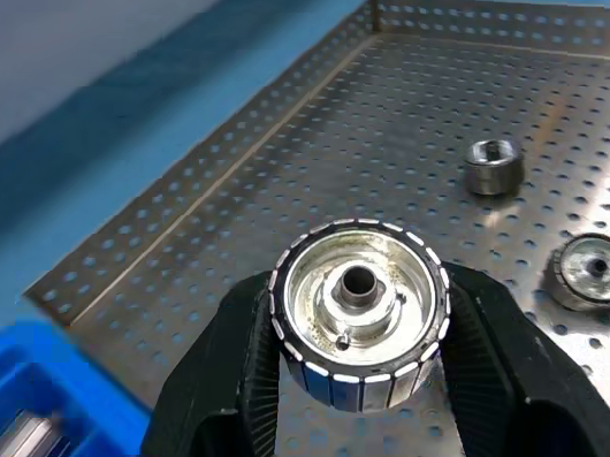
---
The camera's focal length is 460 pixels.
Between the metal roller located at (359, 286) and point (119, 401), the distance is 0.136 m.
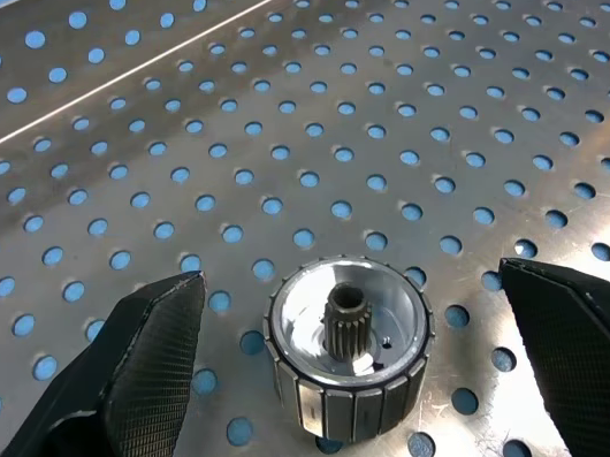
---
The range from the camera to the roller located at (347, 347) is 0.092 m.
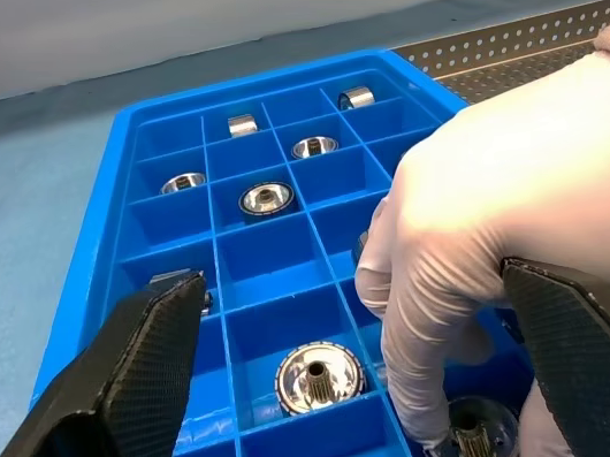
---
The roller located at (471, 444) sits 0.154 m from the camera.
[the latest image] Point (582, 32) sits 0.476 m from the camera.
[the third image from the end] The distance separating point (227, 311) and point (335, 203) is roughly 0.231 m.
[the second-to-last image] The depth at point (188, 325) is 0.094 m.
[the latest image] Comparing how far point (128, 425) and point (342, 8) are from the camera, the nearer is point (128, 425).
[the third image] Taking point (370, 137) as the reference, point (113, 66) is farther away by 0.249 m.
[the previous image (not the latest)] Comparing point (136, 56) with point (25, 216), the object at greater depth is point (136, 56).
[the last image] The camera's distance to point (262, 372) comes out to 0.203 m.
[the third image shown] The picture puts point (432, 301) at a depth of 0.112 m.
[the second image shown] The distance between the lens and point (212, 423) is 0.113 m.
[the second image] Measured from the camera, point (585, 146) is 0.154 m away.
